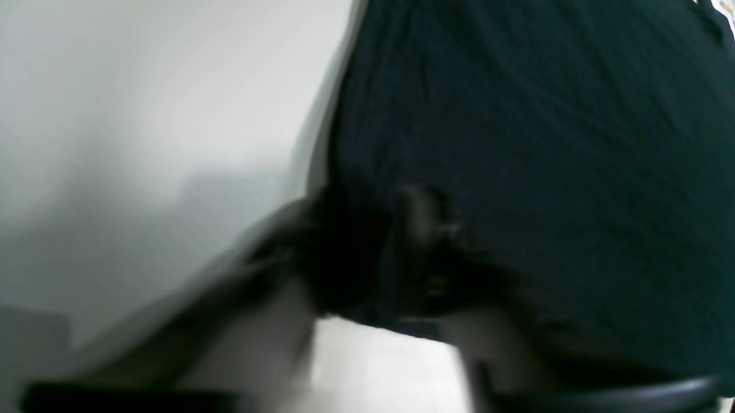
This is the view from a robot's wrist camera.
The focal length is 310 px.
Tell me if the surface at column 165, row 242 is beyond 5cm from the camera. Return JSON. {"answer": true}
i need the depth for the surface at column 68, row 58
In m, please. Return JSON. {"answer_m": 0.094}
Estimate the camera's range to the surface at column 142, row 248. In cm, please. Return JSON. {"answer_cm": 9.4}
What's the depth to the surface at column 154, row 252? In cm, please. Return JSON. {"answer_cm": 9.4}
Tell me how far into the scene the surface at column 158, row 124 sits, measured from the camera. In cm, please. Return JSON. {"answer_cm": 9.9}
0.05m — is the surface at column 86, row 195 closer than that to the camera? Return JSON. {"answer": false}
